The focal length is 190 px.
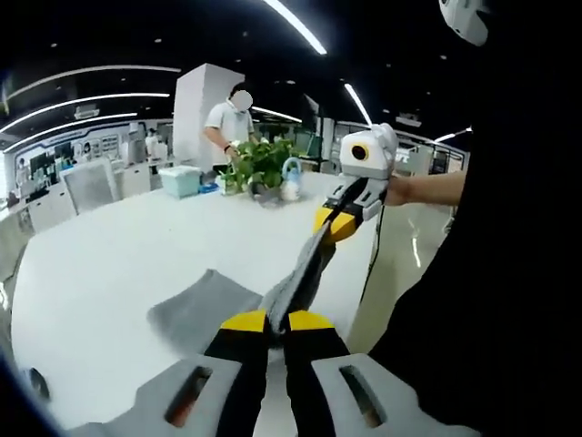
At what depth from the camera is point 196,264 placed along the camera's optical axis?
1.392 ft

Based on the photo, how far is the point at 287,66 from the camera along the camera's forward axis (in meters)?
2.879

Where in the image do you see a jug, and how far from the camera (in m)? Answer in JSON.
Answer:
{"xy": [291, 182], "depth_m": 0.897}

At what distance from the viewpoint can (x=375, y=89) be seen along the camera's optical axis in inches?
127.62

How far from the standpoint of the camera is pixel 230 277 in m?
0.401

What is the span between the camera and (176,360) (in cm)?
19.7

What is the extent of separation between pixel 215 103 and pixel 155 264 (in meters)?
3.549

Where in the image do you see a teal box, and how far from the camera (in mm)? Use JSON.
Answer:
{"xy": [179, 180], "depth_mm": 843}

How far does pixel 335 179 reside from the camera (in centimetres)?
163.4

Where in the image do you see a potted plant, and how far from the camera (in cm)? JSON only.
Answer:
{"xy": [259, 164], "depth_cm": 85.7}

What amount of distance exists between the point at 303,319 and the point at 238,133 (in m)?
1.813

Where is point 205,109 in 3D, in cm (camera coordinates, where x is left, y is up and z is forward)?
(139.0, 199.7, 281.6)

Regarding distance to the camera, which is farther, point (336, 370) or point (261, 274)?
point (261, 274)

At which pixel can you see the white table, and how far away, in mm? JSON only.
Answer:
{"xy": [118, 255], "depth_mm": 393}

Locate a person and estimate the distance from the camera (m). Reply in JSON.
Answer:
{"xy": [232, 123], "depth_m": 1.546}

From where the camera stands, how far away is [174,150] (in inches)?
133.99

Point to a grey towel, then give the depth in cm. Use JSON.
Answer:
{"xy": [207, 305], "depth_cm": 30.8}

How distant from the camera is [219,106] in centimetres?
145.4

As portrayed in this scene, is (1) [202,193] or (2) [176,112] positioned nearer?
(1) [202,193]

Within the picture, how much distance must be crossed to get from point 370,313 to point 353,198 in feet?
4.455

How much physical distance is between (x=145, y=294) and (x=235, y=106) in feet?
5.535

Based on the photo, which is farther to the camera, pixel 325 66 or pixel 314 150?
pixel 325 66

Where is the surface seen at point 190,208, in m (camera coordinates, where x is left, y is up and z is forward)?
(0.396, 0.060, 0.759)
